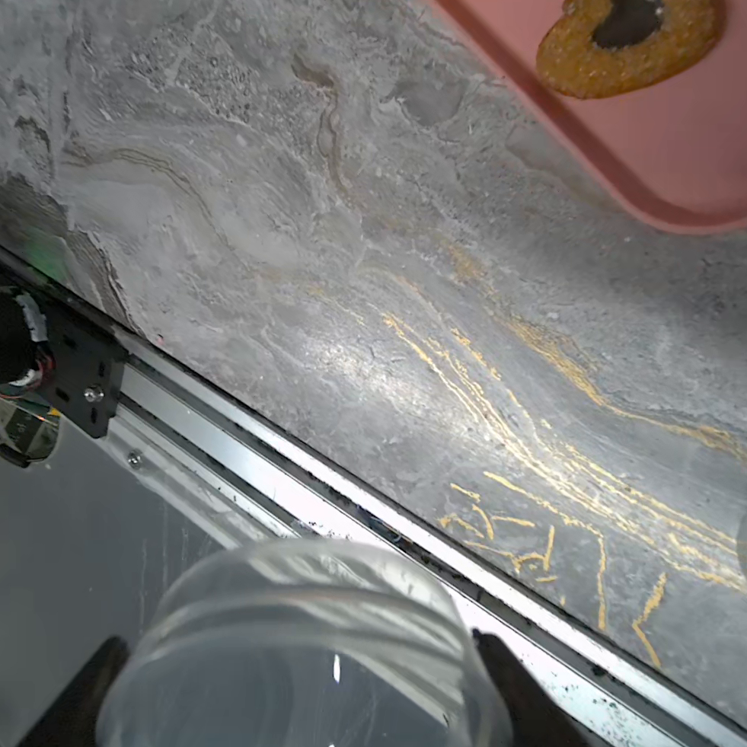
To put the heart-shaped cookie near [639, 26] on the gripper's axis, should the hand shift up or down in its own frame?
up

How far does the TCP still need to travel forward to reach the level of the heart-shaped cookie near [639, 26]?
14.1 centimetres

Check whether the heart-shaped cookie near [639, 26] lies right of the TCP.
yes

